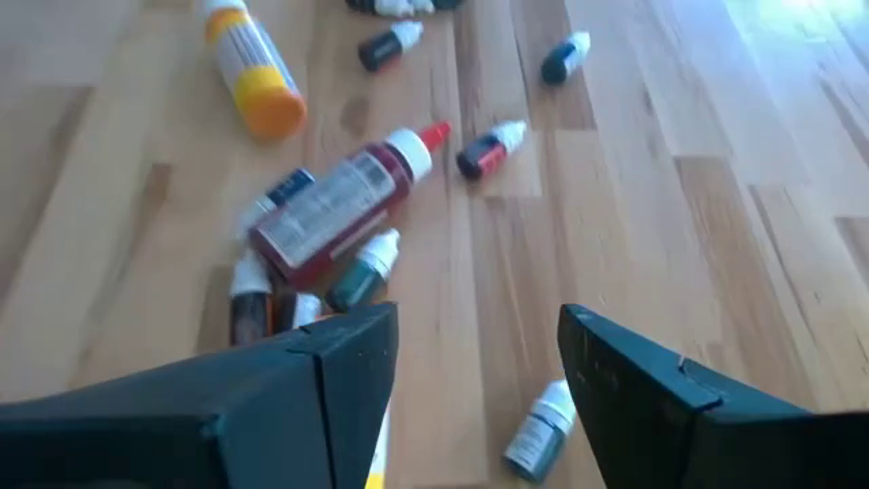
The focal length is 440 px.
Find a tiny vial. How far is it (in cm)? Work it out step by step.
Location: (535, 447)
Edge pixels: (525, 418), (563, 441)
Size in pixels = sqrt((563 - 525)^2 + (441 - 418)^2) = 44 px
True size: about 1.8 cm
Depth = focal length * true size / size in pixels = 440 * 1.8 / 44 = 18.0 cm
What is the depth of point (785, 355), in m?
0.224
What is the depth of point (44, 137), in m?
0.248
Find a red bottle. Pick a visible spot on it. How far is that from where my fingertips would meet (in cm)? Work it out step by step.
Where the fingertips would meet: pixel (486, 319), depth: about 10.9 cm
Red bottle: pixel (327, 218), depth: about 20.3 cm
Forward = object depth - fingertip depth = 20.3 - 10.9 = 9.4 cm
Right of the fingertips: about -6.4 cm
Down from the fingertips: about -3.1 cm
Total distance = sqrt(forward^2 + right^2 + down^2) = sqrt(9.4^2 + (-6.4)^2 + (-3.1)^2) = 11.8 cm
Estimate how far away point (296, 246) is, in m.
0.196
